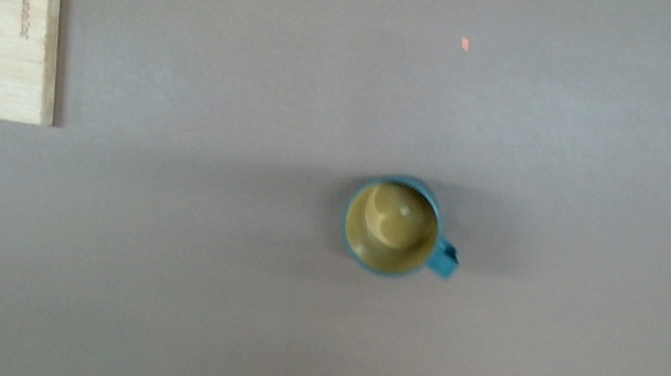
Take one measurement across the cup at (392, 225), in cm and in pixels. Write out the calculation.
Actual size ≈ 9.2 cm
Opposite edges: (344, 224), (442, 227)
Apparent size = sqrt((442 - 344)^2 + (227 - 224)^2) = 98 px
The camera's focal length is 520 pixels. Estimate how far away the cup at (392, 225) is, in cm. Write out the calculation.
Distance from the camera = focal length * actual size / apparent size = 520 * 9.2 / 98 = 48.8 cm
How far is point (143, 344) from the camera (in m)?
0.563
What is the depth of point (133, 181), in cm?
54.1
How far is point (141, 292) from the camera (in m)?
0.556
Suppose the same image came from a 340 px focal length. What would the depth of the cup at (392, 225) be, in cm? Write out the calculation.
Distance from the camera = focal length * actual size / apparent size = 340 * 9.2 / 98 = 31.9 cm
